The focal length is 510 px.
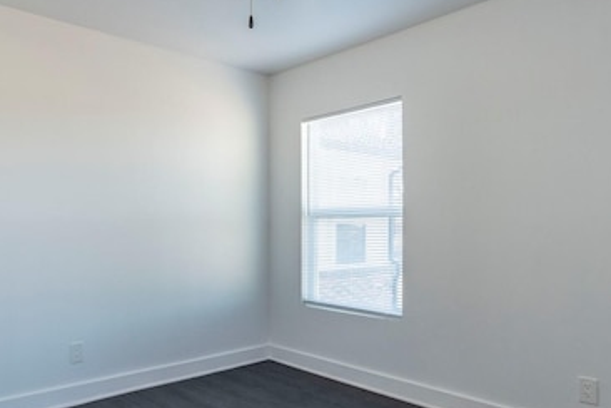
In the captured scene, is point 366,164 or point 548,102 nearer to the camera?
point 548,102

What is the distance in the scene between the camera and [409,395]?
3.56 metres

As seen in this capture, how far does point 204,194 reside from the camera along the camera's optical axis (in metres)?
4.12

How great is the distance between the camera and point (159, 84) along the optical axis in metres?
3.84

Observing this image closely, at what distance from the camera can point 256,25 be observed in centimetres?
353

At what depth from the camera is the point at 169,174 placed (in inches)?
153

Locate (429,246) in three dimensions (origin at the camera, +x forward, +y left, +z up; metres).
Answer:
(3.56, -0.81, -0.29)

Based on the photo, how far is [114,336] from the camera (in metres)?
3.46

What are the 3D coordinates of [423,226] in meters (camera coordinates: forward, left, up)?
(3.60, -0.78, -0.16)

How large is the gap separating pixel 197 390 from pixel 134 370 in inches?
19.3

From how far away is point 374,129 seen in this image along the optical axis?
156 inches

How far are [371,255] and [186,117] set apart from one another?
180 cm

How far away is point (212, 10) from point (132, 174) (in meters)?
1.27

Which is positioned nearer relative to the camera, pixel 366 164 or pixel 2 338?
pixel 2 338

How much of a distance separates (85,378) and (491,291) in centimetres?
271

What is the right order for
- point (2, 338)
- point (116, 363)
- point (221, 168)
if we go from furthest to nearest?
1. point (221, 168)
2. point (116, 363)
3. point (2, 338)

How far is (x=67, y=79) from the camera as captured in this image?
3.31 metres

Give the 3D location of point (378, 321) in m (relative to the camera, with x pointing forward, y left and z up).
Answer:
(3.80, -0.52, -0.87)

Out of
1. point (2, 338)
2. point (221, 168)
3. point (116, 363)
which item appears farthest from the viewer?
point (221, 168)

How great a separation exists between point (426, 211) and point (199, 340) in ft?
6.57

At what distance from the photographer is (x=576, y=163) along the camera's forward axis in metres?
3.00

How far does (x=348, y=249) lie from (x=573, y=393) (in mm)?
1747
